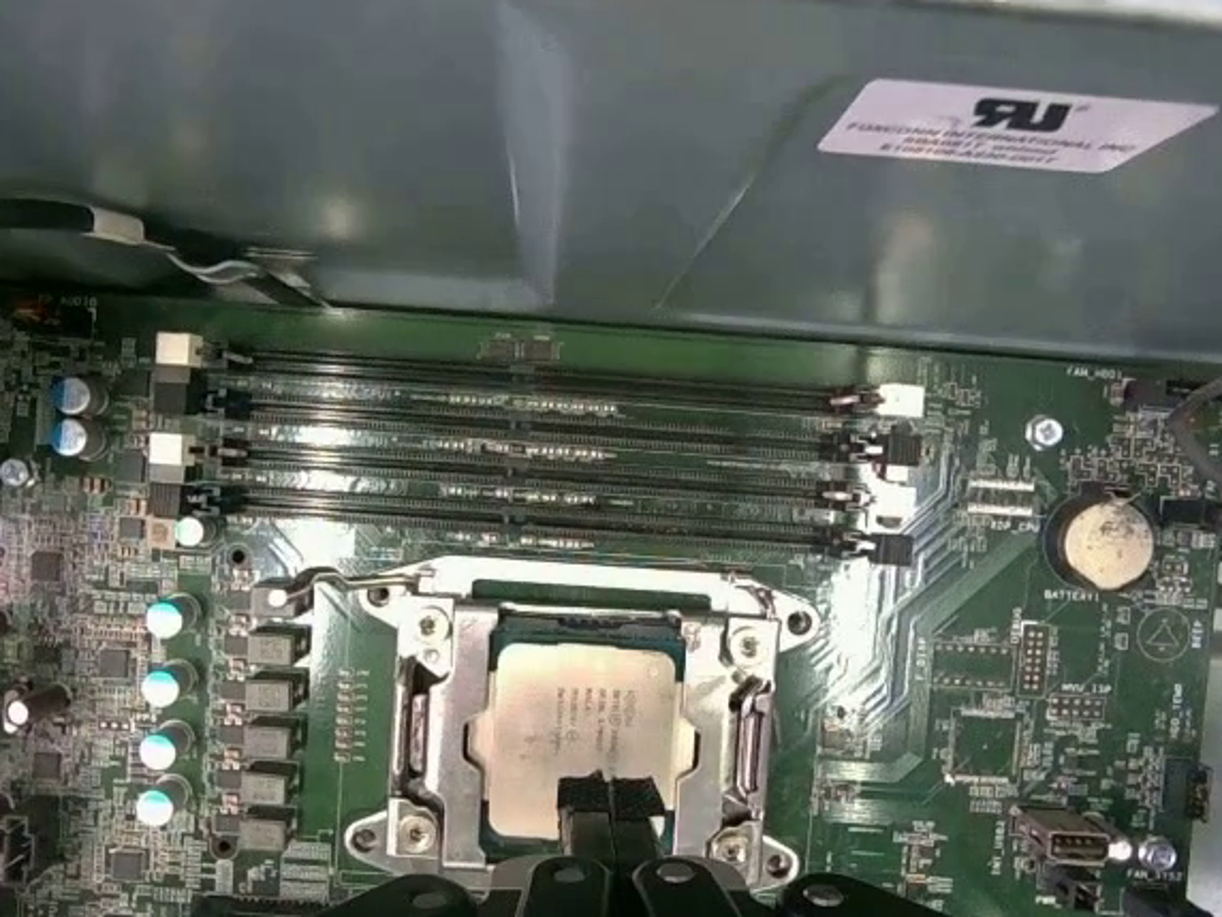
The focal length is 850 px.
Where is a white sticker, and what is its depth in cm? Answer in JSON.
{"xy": [1054, 131], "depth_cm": 7.9}
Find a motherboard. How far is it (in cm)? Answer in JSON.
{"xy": [270, 601], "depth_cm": 18.5}
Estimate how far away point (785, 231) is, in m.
0.118
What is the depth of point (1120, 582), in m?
0.187
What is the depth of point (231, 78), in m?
0.089
